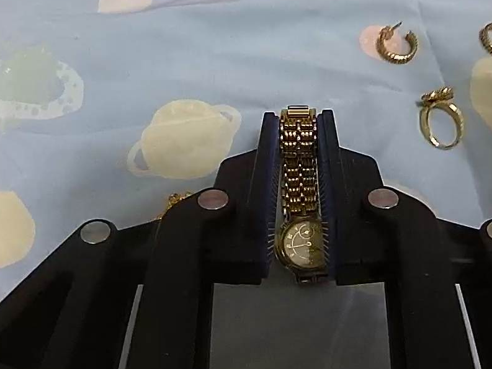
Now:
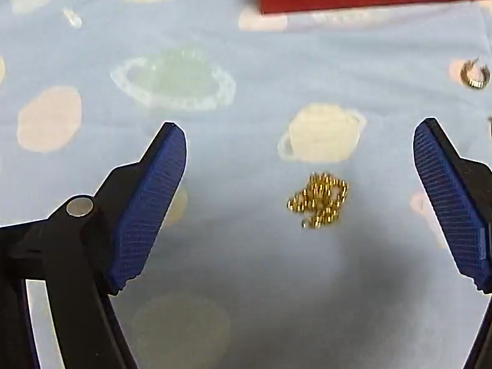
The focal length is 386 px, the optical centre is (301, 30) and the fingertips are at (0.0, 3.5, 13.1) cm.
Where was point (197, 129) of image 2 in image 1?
[40, 141]
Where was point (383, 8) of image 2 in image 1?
out of view
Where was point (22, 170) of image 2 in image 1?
out of view
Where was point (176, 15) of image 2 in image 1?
[34, 5]
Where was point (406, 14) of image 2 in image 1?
out of view
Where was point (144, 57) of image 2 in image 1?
out of view
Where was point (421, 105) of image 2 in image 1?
[317, 92]
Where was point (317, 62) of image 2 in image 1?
[184, 46]
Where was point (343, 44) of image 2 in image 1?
[218, 18]
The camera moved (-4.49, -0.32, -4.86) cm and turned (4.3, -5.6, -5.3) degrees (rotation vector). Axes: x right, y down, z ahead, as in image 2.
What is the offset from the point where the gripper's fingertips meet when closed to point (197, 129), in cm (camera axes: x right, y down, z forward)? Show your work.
Match in image 1: (40, 141)
Lens distortion: too large to triangulate
Estimated depth ~ 18.1 cm
Right of the camera ~ -5.1 cm
Down from the camera ~ 4.9 cm
From the fingertips = (right, down, depth) - fingertips = (-5.1, 4.9, 18.1) - (0.0, 3.5, 13.1) = (-5.1, 1.4, 5.0) cm
Would closing now pinch that exact spot? no
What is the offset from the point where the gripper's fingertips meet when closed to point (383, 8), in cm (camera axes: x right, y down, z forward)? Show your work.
Match in image 1: out of view, so can't triangulate
Estimated depth ~ 23.8 cm
Right of the camera = (x - centre x) * depth / focal length = (383 - 301) * 23.8 / 386 = 5.1 cm
Down from the camera = (y - centre y) * depth / focal length = (8 - 30) * 23.8 / 386 = -1.4 cm
From the fingertips = (right, down, depth) - fingertips = (5.1, -1.4, 23.8) - (0.0, 3.5, 13.1) = (5.1, -4.9, 10.7) cm
Would closing now pinch that exact spot? no
